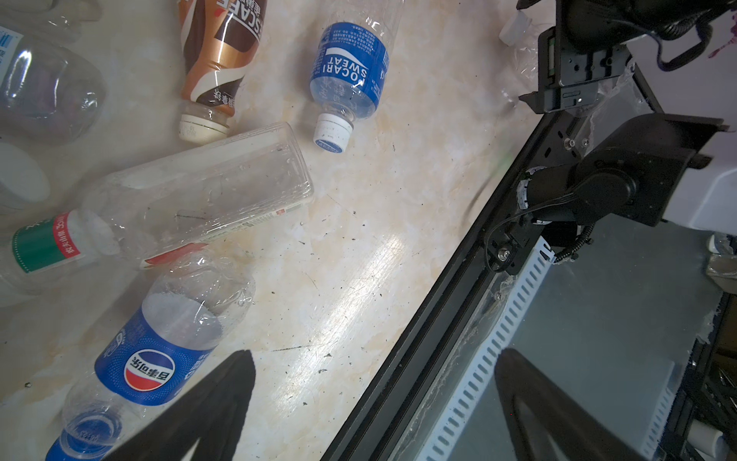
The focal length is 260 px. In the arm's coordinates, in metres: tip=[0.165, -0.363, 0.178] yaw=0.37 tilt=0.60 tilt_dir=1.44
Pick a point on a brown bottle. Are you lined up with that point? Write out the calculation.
Brown bottle: pixel (221, 24)
Where the gripper would land if lowered vertically: (316, 284)
Error right in the image ≈ -0.076 m
Error up in the image ≈ 0.187 m
Image right, in the arm's axes = (cos(yaw), sin(yaw)) = (cos(0.37), sin(0.37)) = (0.932, 0.362)
Image up, in the arm's axes = (-sin(yaw), cos(yaw)) = (-0.362, 0.932)
Move = error right * image right + error up * image up = -0.076 * (0.932, 0.362) + 0.187 * (-0.362, 0.932) = (-0.139, 0.147) m
Target = tip + move = (0.165, -0.363) + (-0.139, 0.147) = (0.026, -0.216) m
Length of the move = sqrt((-0.139)^2 + 0.147^2) = 0.202 m
Lined up (within 0.02 m)? 0.202 >= 0.02, so no
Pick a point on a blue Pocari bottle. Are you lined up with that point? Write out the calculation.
Blue Pocari bottle: pixel (357, 42)
Where the gripper would land if lowered vertically: (316, 284)
Error right in the image ≈ 0.023 m
Error up in the image ≈ 0.189 m
Image right, in the arm's axes = (cos(yaw), sin(yaw)) = (cos(0.37), sin(0.37)) = (0.932, 0.362)
Image up, in the arm's axes = (-sin(yaw), cos(yaw)) = (-0.362, 0.932)
Move = error right * image right + error up * image up = 0.023 * (0.932, 0.362) + 0.189 * (-0.362, 0.932) = (-0.047, 0.184) m
Target = tip + move = (0.165, -0.363) + (-0.047, 0.184) = (0.118, -0.179) m
Length of the move = sqrt((-0.047)^2 + 0.184^2) = 0.190 m
Lined up (within 0.02 m)? 0.190 >= 0.02, so no
